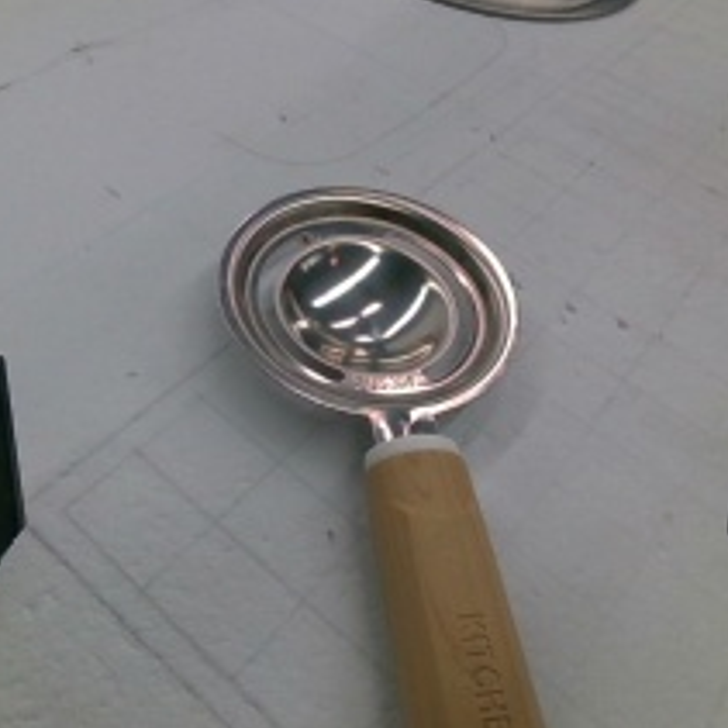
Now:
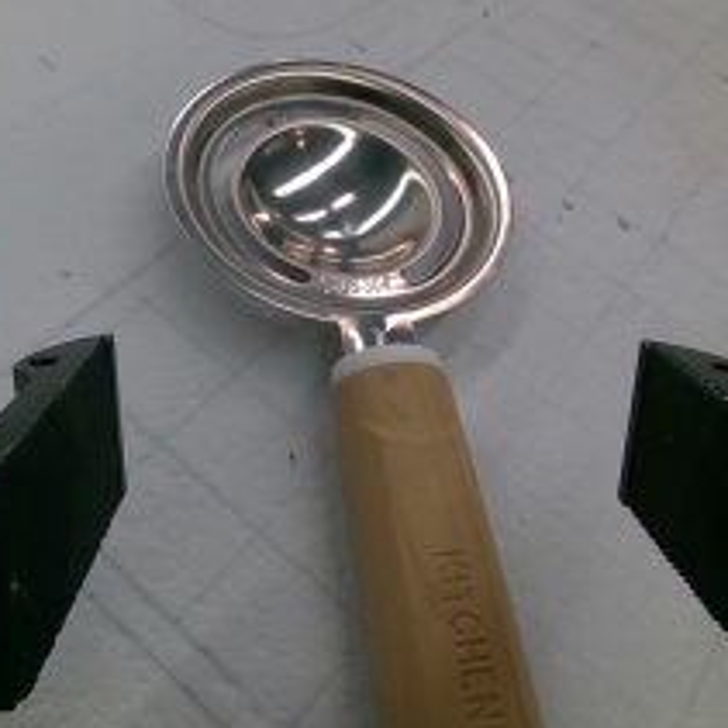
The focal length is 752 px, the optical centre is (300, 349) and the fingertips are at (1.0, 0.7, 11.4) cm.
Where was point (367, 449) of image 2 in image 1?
[396, 525]
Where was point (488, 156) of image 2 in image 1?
[496, 267]
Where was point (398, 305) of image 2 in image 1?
[422, 399]
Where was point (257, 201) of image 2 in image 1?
[297, 311]
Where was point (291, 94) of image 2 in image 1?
[325, 216]
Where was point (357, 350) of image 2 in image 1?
[386, 439]
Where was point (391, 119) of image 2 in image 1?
[411, 236]
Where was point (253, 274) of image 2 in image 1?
[294, 373]
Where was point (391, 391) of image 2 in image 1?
[416, 475]
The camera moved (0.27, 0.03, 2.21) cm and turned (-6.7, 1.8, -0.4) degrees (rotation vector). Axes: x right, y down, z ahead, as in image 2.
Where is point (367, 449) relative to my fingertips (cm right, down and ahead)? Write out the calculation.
Match in image 1: (396, 525)
Lens distortion: small
Corrected for the turn = (396, 525) rotated by (6.7, -1.8, 0.4) degrees = (369, 434)
Parallax in y = 434 - 449 = -15 px
Pixels from centre = 434 - 349 = 85 px
Depth = (focal length * move down - pixels from centre * move ahead) / parallax = (752 * 0.03 - 85 * 2.21) / (-15) = (22.56 - 187.85) / (-15) = -165.29 / (-15) = 11.0 cm
Right of the camera = (x - centre x) * depth / focal length = (367 - 300) * 11.0 / 752 = 1.0 cm
Down from the camera = (y - centre y) * depth / focal length = (449 - 349) * 11.0 / 752 = 1.5 cm
From the fingertips = (right, down, depth) - fingertips = (1.0, 1.5, 11.0) - (1.0, 0.7, 11.4) = (0.0, 0.8, -0.4) cm
Between the fingers? yes
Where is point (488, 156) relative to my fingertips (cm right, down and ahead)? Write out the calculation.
Match in image 1: (496, 267)
Lens distortion: small
Corrected for the turn = (496, 267) rotated by (6.7, -1.8, 0.4) degrees = (475, 179)
Parallax in y = 179 - 156 = 23 px
Pixels from centre = 179 - 349 = -170 px
Depth = (focal length * move down - pixels from centre * move ahead) / parallax = (752 * 0.03 - (-170) * 2.21) / 23 = (22.56 - (-375.7)) / 23 = 398.26 / 23 = 17.3 cm
Right of the camera = (x - centre x) * depth / focal length = (488 - 300) * 17.3 / 752 = 4.3 cm
Down from the camera = (y - centre y) * depth / focal length = (156 - 349) * 17.3 / 752 = -4.4 cm
From the fingertips = (right, down, depth) - fingertips = (4.3, -4.4, 17.3) - (1.0, 0.7, 11.4) = (3.3, -5.1, 5.9) cm
Between the fingers? no
